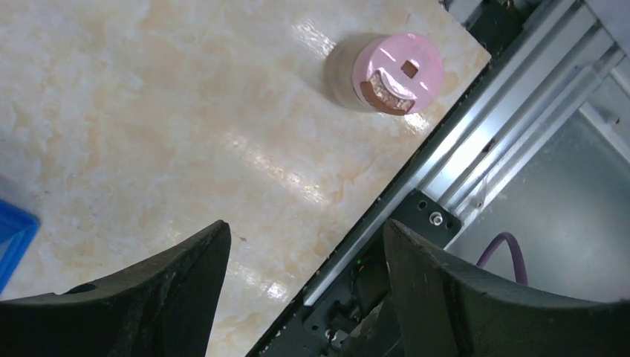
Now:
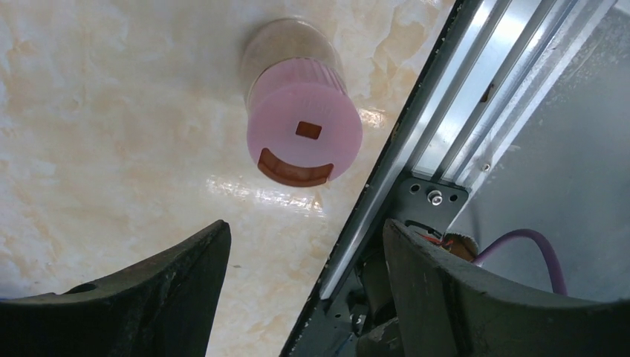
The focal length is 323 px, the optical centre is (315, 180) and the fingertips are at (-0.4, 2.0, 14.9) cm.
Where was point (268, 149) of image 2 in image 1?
[380, 71]
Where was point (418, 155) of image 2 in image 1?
[429, 179]
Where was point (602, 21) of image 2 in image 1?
[571, 115]
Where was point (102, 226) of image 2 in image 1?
[146, 153]
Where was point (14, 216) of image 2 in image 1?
[76, 115]
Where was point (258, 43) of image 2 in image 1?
[349, 45]
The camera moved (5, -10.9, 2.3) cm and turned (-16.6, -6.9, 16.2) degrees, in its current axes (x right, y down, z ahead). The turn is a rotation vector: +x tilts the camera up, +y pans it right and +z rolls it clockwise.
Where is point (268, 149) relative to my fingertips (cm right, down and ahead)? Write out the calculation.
Same point in image 1: (380, 71)
Lens distortion: small
With the camera's turn undone = (380, 71) rotated by (16.6, 6.9, -16.2) degrees = (381, -77)
Parallax in y = -77 - 149 = -226 px
Pixels from centre = -77 - 180 = -257 px
Depth = (focal length * move down - pixels from centre * move ahead) / parallax = (323 * (-10.9) - (-257) * 2.3) / (-226) = (-3520.7 - (-591.1)) / (-226) = -2929.6 / (-226) = 13.0 cm
Right of the camera = (x - centre x) * depth / focal length = (268 - 315) * 13.0 / 323 = -1.9 cm
Down from the camera = (y - centre y) * depth / focal length = (149 - 180) * 13.0 / 323 = -1.2 cm
Offset = (right, down, depth) - fingertips = (-1.9, -1.2, 13.0) - (-0.4, 2.0, 14.9) = (-1.5, -3.2, -1.9) cm
If I closed now, would that point be between the fingertips? no
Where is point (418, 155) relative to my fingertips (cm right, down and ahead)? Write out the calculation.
Same point in image 1: (429, 179)
Lens distortion: small
With the camera's turn undone = (429, 179) rotated by (16.6, 6.9, -16.2) degrees = (464, 39)
Parallax in y = 39 - 155 = -116 px
Pixels from centre = 39 - 180 = -141 px
Depth = (focal length * move down - pixels from centre * move ahead) / parallax = (323 * (-10.9) - (-141) * 2.3) / (-116) = (-3520.7 - (-324.3)) / (-116) = -3196.4 / (-116) = 27.6 cm
Right of the camera = (x - centre x) * depth / focal length = (418 - 315) * 27.6 / 323 = 8.8 cm
Down from the camera = (y - centre y) * depth / focal length = (155 - 180) * 27.6 / 323 = -2.1 cm
Offset = (right, down, depth) - fingertips = (8.8, -2.1, 27.6) - (-0.4, 2.0, 14.9) = (9.2, -4.1, 12.7) cm
If I closed now, would that point be between the fingertips? no
